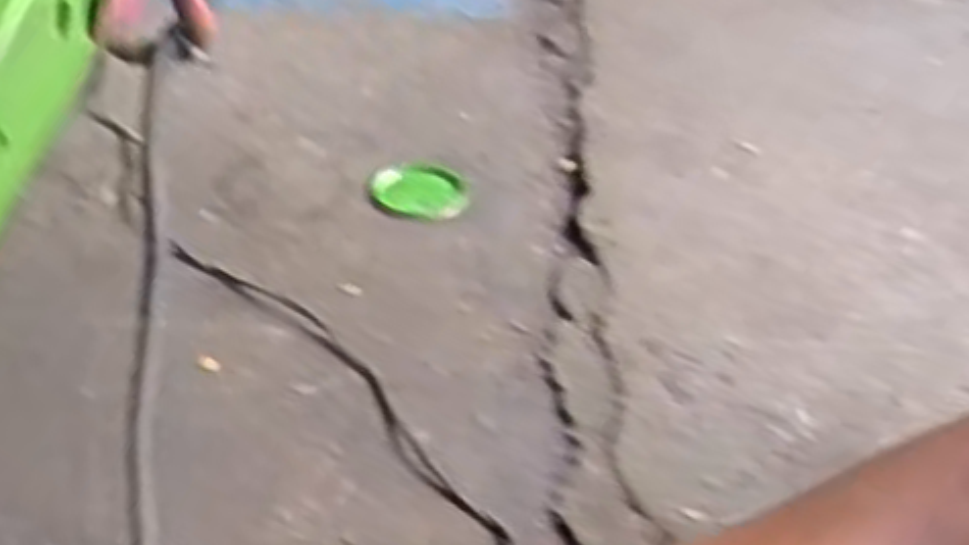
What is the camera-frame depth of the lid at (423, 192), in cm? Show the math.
Edges: (366, 184), (469, 200)
True size across the view ≈ 10.7 cm
Apparent size = √((469 − 366)² + (200 − 184)²) = 104 px
Focal length ≈ 1340 px
Depth = focal length × true size / apparent size = 1340 × 10.7 / 104 = 137.9 cm
